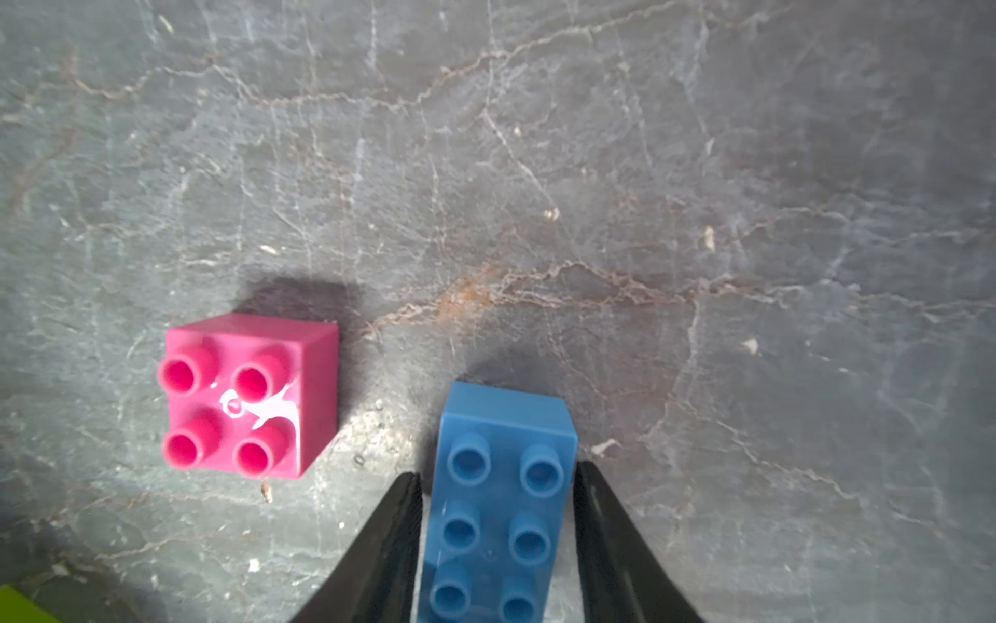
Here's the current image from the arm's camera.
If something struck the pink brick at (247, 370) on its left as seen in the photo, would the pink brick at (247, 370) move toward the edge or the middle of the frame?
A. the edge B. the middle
B
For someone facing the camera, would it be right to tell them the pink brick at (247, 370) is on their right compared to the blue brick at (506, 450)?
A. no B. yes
B
